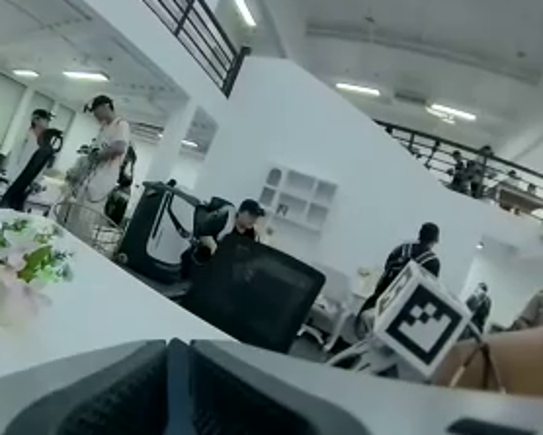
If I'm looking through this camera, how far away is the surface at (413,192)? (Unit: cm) 372.2 centimetres
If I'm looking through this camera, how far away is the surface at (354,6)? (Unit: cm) 528.7 centimetres
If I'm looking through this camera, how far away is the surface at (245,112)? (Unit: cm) 435.4 centimetres
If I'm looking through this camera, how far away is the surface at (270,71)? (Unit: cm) 435.7 centimetres
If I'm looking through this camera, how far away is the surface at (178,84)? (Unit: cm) 329.7 centimetres
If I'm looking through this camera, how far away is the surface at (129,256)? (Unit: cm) 304.0 centimetres
